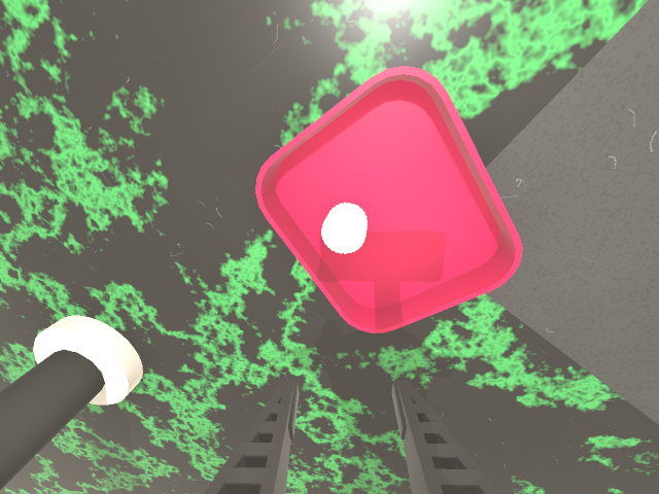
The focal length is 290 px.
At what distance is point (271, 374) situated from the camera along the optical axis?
24.2 centimetres

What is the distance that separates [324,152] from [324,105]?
0.93 inches

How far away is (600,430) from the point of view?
0.208 meters

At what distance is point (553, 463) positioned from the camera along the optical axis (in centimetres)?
22.9

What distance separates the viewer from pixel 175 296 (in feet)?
0.735

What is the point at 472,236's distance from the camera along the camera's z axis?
0.162m

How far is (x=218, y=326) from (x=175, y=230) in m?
0.083

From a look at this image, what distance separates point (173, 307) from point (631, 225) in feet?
0.975

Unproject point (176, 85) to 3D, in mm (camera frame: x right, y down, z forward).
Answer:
(-84, -89, 159)

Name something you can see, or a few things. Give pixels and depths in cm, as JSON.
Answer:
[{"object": "tray", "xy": [401, 200], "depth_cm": 16.1}, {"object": "cap", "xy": [345, 227], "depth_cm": 15.4}]

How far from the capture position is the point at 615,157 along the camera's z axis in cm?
13.8

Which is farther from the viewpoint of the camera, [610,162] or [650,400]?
[650,400]

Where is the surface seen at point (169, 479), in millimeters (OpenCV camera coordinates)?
(-194, 281, 349)

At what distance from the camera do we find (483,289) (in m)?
0.152

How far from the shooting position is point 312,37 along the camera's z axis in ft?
0.456

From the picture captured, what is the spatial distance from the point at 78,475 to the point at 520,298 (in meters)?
0.573

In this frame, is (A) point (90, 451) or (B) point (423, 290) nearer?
(B) point (423, 290)

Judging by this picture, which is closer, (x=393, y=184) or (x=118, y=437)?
(x=393, y=184)
